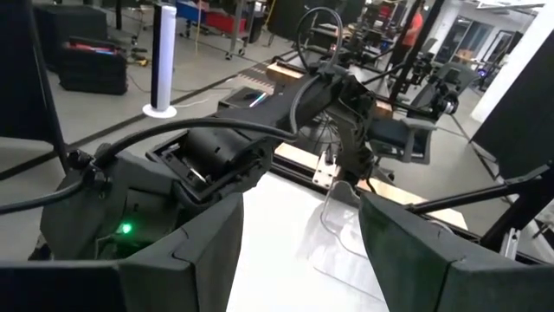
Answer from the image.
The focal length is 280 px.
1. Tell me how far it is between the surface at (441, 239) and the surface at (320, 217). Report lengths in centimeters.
Roughly 59.6 centimeters in a straight line.
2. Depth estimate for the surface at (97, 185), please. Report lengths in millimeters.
Close to 178 millimeters.
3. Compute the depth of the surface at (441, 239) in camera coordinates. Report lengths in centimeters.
Maybe 6.8 centimeters.
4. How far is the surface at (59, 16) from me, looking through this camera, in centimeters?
248.7 centimeters from the camera.
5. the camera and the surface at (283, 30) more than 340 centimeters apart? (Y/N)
Y
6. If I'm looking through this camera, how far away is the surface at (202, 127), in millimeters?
Around 250 millimeters.
